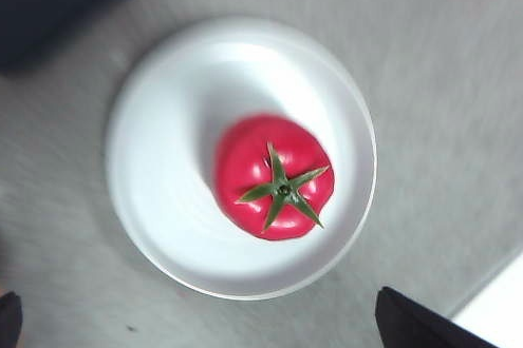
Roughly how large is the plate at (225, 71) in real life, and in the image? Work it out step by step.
Actual span ≈ 19.4 cm
Edges: (240, 18), (240, 298)
Apparent span = 298 − 18 = 280 px
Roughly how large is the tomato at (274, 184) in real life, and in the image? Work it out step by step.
Actual span ≈ 7.6 cm
Edges: (274, 115), (274, 239)
Apparent span = 239 − 115 = 124 px
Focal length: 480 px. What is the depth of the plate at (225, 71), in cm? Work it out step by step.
Depth = focal length × actual span ÷ apparent span = 480 × 19.4 ÷ 280 = 33.3 cm
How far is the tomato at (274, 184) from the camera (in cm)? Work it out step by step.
Depth = focal length × actual span ÷ apparent span = 480 × 7.6 ÷ 124 = 29.4 cm
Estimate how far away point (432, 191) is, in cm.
36.0
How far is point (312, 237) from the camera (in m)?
0.347
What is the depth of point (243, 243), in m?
0.346
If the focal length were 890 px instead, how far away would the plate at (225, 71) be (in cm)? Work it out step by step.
Depth = focal length × actual span ÷ apparent span = 890 × 19.4 ÷ 280 = 61.7 cm
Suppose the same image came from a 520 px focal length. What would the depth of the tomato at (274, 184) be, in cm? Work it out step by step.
Depth = focal length × actual span ÷ apparent span = 520 × 7.6 ÷ 124 = 31.9 cm
